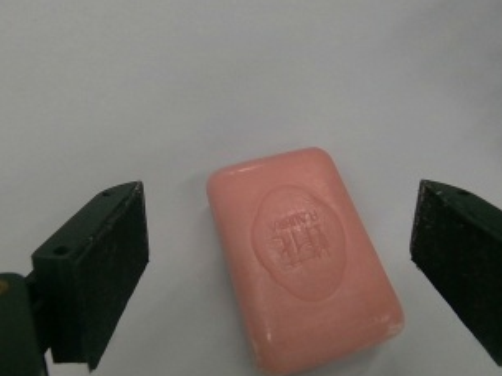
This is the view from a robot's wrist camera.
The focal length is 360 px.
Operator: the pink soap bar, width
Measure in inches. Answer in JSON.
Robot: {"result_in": 2.0}
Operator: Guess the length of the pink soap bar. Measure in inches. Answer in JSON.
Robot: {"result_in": 2.9}
